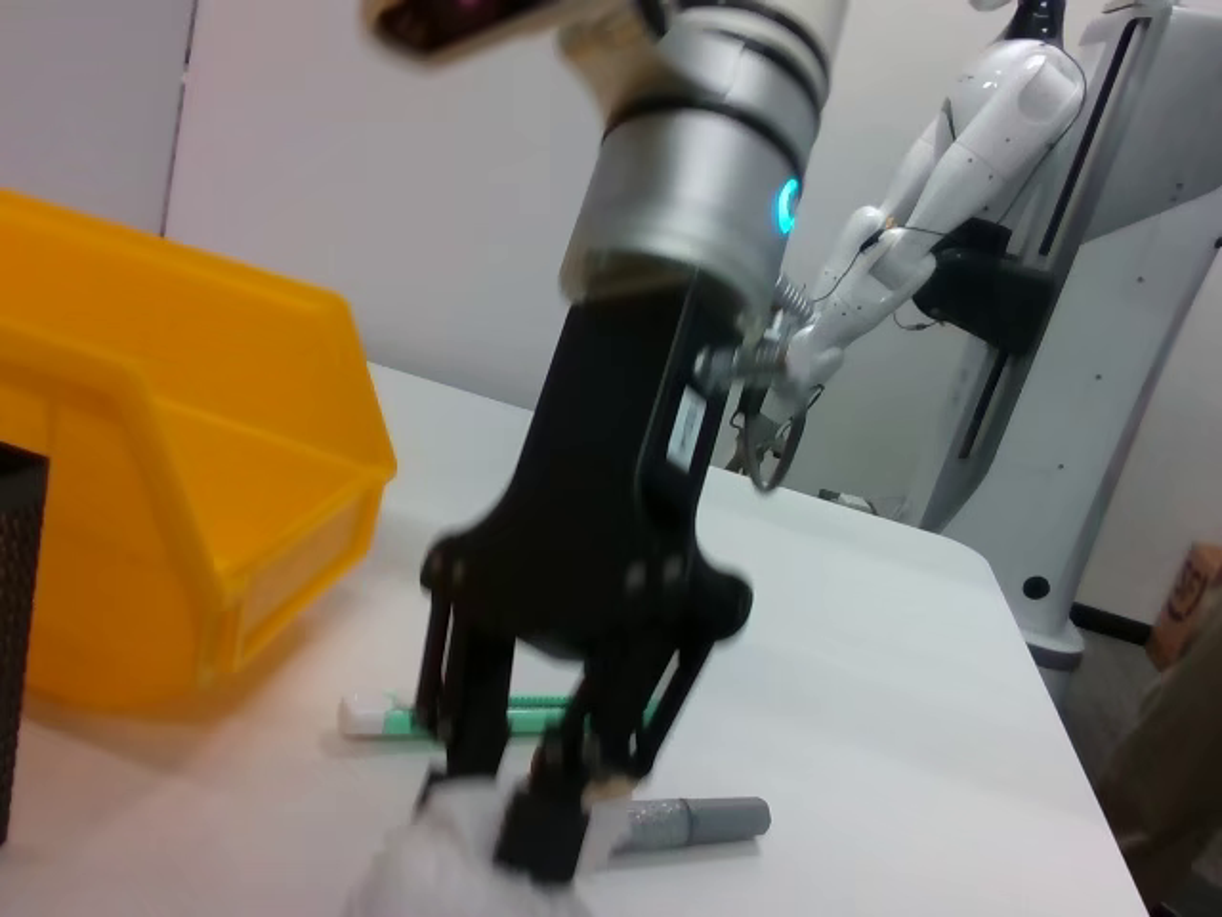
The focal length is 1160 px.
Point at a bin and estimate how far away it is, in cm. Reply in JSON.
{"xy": [151, 459], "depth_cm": 32.2}
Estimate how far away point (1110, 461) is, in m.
1.96
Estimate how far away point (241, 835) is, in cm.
33.1
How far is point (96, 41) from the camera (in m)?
0.70
